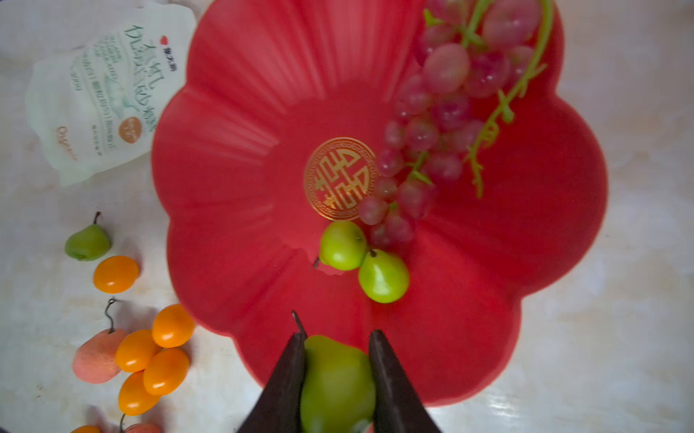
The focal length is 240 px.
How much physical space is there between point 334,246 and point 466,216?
0.08 m

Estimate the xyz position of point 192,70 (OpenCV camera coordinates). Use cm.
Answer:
(-9.8, -8.6, 16.5)

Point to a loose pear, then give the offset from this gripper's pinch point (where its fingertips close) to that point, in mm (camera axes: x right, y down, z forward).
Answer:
(87, 241), offset (-246, -17, 145)

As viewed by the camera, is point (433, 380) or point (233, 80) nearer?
point (433, 380)

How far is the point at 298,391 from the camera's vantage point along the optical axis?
0.242ft

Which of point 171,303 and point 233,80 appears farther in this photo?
point 171,303

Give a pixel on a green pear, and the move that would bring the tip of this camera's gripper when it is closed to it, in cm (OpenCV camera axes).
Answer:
(338, 377), offset (0.1, 0.2, -1.5)

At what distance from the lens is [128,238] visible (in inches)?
9.89

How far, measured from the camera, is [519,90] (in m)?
0.10

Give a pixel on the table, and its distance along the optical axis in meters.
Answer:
(620, 337), 0.139 meters

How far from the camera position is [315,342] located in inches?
3.52

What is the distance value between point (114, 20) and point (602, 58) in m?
0.42

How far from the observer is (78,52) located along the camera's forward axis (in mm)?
250

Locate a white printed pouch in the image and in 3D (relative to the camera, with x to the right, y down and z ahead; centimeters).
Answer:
(98,93), at (-24.3, -10.7, 24.6)

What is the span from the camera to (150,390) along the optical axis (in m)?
0.20

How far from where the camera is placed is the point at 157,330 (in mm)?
202

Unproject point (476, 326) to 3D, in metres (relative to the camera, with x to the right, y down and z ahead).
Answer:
(0.070, 0.057, 0.122)

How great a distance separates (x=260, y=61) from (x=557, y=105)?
0.576 feet

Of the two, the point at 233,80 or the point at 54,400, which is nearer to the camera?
the point at 233,80

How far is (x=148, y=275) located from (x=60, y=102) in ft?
0.62

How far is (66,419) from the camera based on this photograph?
27.8 cm
